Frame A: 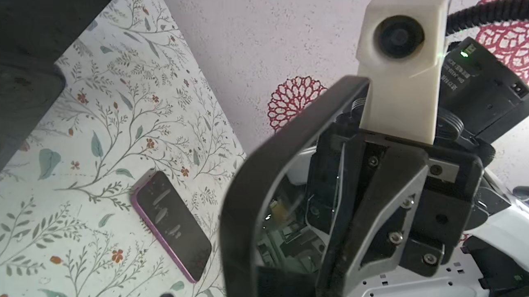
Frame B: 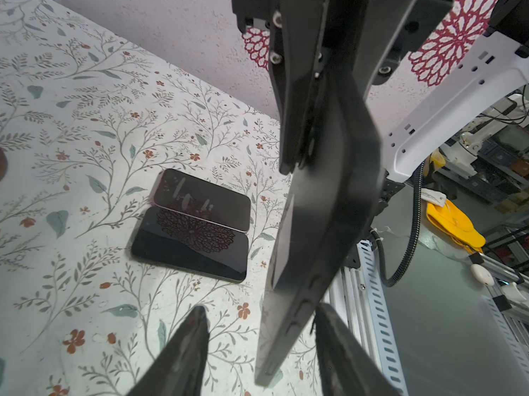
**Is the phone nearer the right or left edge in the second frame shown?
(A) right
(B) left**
B

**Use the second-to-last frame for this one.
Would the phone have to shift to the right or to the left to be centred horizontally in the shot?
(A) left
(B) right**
B

